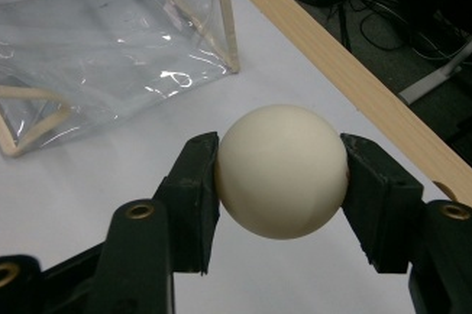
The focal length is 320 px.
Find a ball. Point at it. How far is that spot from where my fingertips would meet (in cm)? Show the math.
Where the fingertips would meet: pixel (277, 158), depth ≈ 11.2 cm
Ball: pixel (281, 175), depth ≈ 8.0 cm
Ahead = object depth - fingertip depth = 8.0 - 11.2 = -3.2 cm
Right of the fingertips ≈ -0.2 cm
Down from the fingertips ≈ 0.3 cm
Distance = √(ahead² + right² + down²) = √((-3.2)² + (-0.2)² + 0.3²) = 3.2 cm
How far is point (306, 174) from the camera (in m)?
0.081
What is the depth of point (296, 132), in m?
0.085
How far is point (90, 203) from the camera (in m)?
0.267
